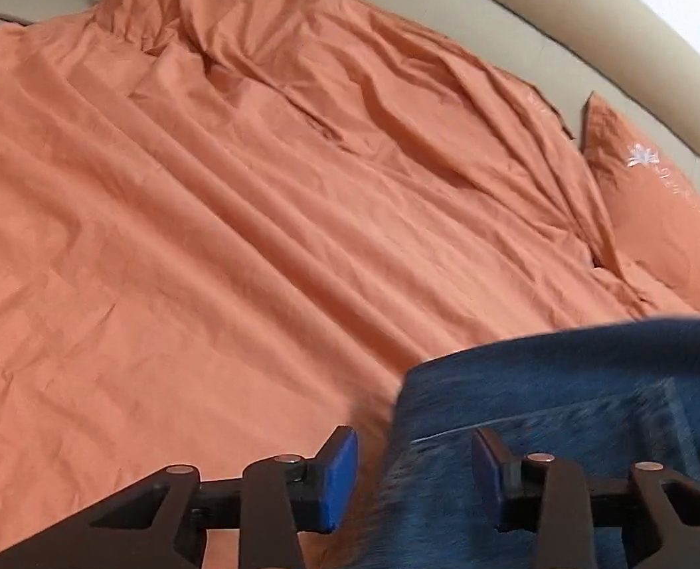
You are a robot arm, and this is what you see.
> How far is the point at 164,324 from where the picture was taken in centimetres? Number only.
26.5
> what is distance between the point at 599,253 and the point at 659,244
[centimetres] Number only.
26.6
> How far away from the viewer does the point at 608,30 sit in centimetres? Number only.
97.1
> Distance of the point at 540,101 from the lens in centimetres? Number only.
95.4
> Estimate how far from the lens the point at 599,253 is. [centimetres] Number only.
80.7
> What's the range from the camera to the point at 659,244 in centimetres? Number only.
93.3
